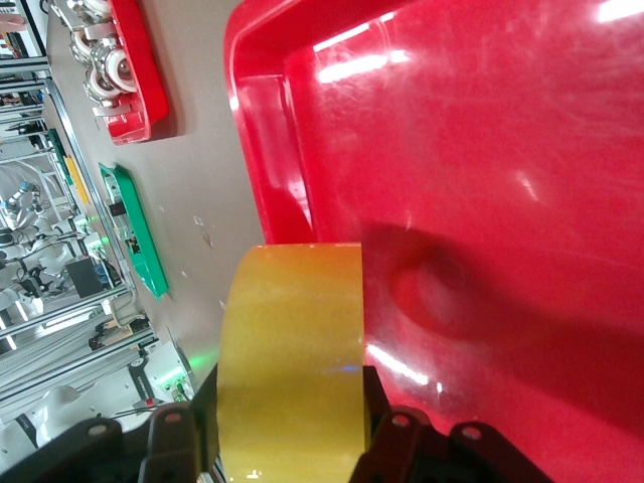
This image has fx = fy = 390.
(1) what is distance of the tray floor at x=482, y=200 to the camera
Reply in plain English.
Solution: It's 6.0 inches away.
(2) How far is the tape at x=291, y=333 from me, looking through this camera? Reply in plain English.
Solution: About 5.2 inches from the camera.
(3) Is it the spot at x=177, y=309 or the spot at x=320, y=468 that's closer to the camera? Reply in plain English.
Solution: The nearer one is the spot at x=320, y=468.
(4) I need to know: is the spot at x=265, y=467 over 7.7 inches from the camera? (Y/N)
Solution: N
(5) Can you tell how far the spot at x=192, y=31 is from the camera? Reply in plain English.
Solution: The depth is 12.6 inches.
